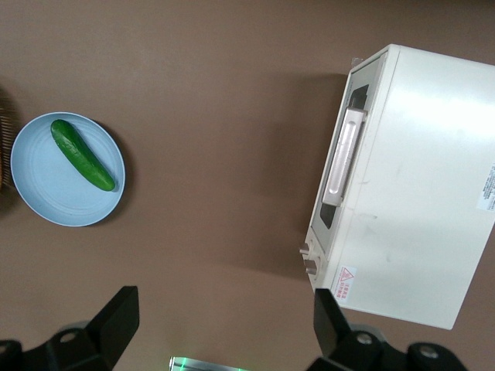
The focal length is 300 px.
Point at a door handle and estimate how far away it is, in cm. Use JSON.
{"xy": [340, 161], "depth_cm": 40.2}
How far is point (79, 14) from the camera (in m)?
0.549
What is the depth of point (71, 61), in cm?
56.6
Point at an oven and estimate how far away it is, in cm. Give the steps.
Pixel: (418, 185)
Opposite edges: (376, 313), (446, 56)
Apparent span = √((446 − 376)² + (313 − 56)²) = 266 px
Physical span ≈ 35.3 cm
Distance = focal length × physical span / apparent span = 300 × 35.3 / 266 = 39.8 cm
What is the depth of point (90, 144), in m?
0.591
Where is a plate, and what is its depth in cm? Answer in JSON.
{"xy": [47, 193], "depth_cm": 61.0}
